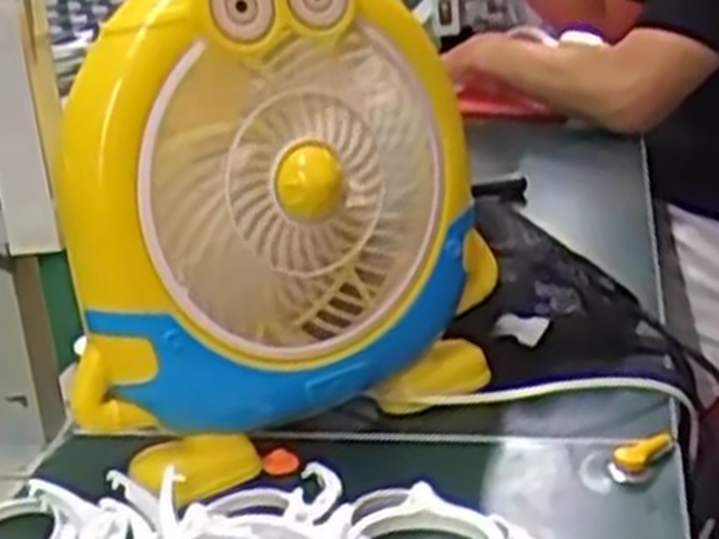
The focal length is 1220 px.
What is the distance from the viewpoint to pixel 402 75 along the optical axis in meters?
0.689

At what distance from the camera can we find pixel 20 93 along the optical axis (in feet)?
2.218

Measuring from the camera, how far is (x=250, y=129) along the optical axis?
2.096 feet

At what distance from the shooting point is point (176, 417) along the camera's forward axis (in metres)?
0.639

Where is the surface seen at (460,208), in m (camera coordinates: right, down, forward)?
(0.058, -0.035, 0.716)

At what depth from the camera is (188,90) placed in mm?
615

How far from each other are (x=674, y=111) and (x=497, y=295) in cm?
66.3

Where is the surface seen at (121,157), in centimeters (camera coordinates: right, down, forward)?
(-12.3, -5.8, 62.5)

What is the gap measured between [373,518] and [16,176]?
0.291 meters

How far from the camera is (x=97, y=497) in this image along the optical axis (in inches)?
24.37

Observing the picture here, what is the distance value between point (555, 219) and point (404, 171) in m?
0.631

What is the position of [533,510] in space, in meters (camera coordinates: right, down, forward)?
(0.086, 0.120, 0.623)

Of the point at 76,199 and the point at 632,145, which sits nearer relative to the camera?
the point at 76,199

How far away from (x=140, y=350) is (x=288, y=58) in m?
0.166

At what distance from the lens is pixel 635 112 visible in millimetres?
1321

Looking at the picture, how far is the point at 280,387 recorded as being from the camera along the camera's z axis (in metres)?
0.653

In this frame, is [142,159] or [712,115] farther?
[712,115]

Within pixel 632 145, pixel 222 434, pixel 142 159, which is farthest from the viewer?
pixel 632 145

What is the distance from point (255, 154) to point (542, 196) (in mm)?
680

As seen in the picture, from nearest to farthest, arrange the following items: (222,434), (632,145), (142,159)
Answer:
(142,159)
(222,434)
(632,145)

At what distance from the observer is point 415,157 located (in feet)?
2.267

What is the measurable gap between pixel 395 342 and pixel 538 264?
13.5cm

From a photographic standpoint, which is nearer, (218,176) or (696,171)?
(218,176)
